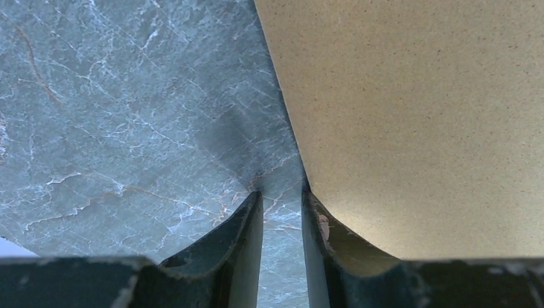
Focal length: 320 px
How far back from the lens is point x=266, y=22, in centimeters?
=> Approx. 9.5cm.
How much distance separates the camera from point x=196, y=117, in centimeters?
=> Approx. 12.3cm.
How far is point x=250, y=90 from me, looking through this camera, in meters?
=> Approx. 0.112m.
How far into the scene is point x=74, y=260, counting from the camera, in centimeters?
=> Approx. 3.5cm.
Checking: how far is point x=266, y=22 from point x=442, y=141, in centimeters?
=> Approx. 7.4cm.
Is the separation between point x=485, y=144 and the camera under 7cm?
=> No.
